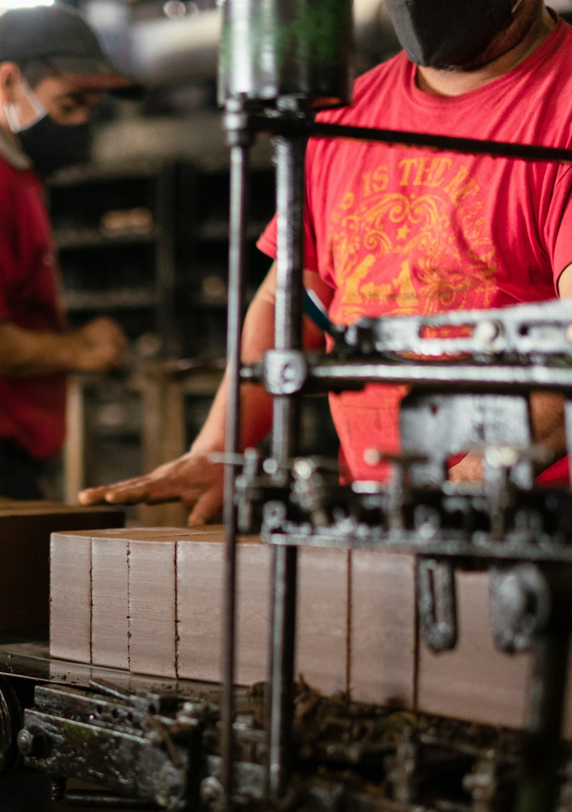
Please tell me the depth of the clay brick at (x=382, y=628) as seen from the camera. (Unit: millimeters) about 2101 mm
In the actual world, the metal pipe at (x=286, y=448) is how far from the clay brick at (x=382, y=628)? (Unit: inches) about 14.4 in
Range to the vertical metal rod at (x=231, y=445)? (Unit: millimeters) about 1860 mm
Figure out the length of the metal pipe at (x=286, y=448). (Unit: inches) about 31.3 in
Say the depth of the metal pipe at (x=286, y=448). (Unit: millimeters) about 1869 mm
